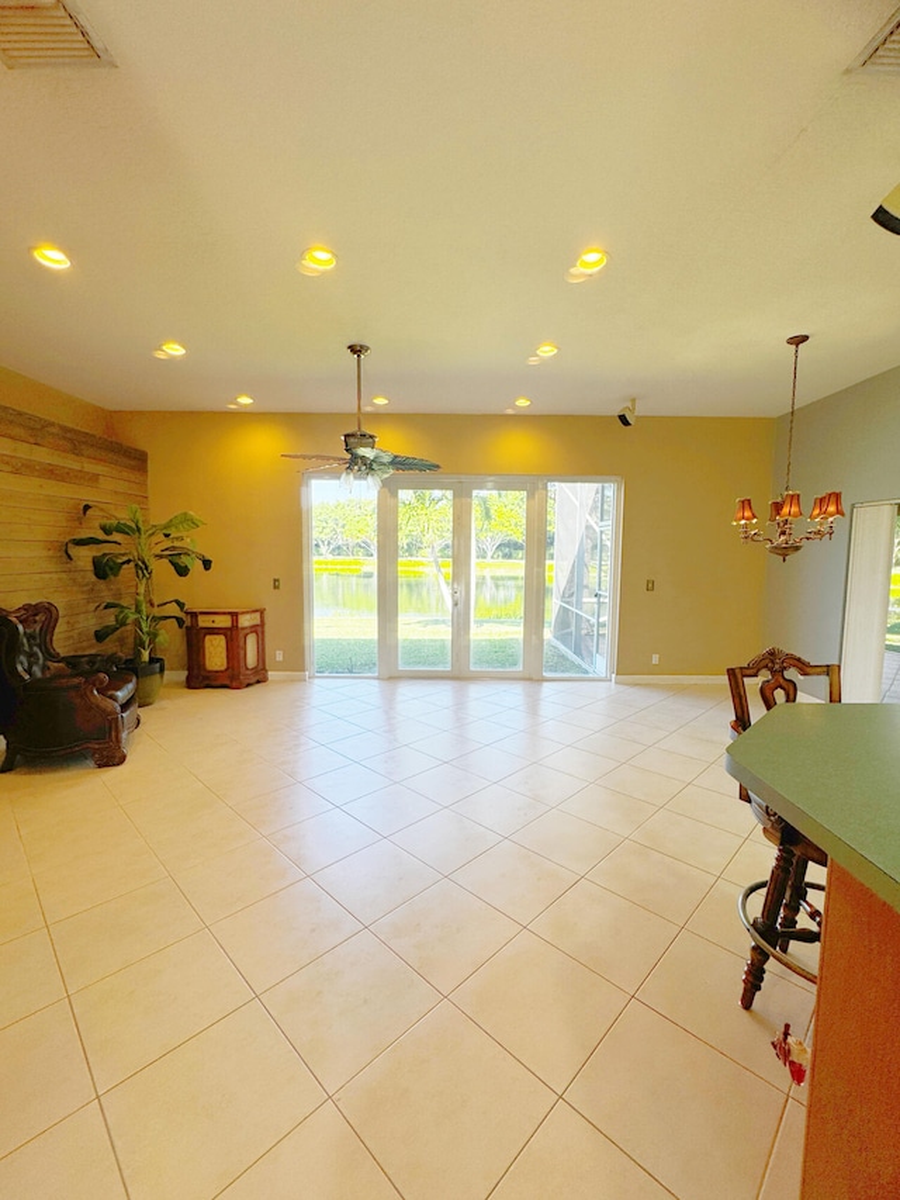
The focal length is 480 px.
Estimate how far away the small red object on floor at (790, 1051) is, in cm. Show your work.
Edge pixels: (777, 1035), (806, 1080)
Actual span ≈ 13.5 cm
Span in pixels = √((806 − 777)² + (1080 − 1035)²) = 54 px
Depth = focal length × actual span ÷ span in pixels = 480 × 13.5 ÷ 54 = 120.0 cm
